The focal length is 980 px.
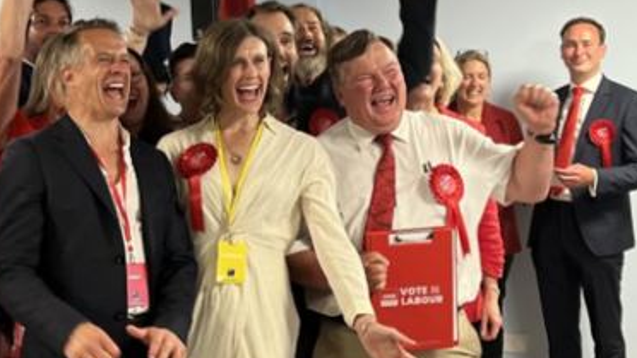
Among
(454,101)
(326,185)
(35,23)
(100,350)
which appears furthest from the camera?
(454,101)

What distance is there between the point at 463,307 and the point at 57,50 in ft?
4.36

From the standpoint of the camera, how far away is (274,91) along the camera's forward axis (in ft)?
9.23

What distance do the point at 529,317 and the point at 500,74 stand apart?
1.41 m

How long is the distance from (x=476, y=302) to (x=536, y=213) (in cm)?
248

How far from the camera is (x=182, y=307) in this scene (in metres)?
2.40

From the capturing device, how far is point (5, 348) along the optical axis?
255 cm

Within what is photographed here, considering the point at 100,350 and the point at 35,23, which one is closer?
the point at 100,350

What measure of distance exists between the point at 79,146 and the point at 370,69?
2.74ft

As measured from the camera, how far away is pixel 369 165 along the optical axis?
9.10 ft

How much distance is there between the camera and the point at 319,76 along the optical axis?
131 inches

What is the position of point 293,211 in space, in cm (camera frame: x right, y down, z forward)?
(-7, 9, 261)

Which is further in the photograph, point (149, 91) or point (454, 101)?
point (454, 101)

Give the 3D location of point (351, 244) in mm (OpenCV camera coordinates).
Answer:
(90, 175, 2646)

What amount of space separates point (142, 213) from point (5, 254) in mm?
338

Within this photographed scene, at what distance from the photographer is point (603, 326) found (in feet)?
16.2

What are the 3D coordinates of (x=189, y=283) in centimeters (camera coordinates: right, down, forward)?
(-32, 26, 245)

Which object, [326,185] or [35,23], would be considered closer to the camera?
[326,185]

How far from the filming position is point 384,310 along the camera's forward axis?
2.70 metres

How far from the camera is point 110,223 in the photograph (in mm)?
2374

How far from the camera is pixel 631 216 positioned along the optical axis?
199 inches

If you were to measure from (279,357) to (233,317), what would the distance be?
0.16m

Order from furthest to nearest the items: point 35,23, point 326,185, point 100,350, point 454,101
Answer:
1. point 454,101
2. point 35,23
3. point 326,185
4. point 100,350
